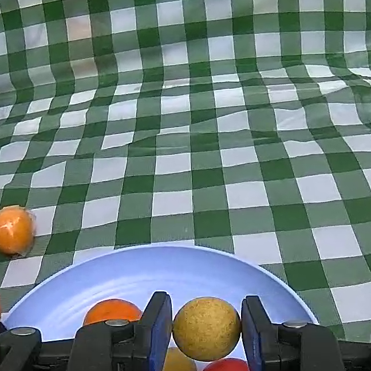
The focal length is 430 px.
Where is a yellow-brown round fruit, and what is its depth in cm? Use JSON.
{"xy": [206, 328], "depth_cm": 12.5}
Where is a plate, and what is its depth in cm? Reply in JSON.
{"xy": [165, 273], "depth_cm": 28.5}
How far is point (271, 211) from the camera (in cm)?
34.2
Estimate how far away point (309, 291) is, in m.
0.28
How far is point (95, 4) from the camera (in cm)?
50.7
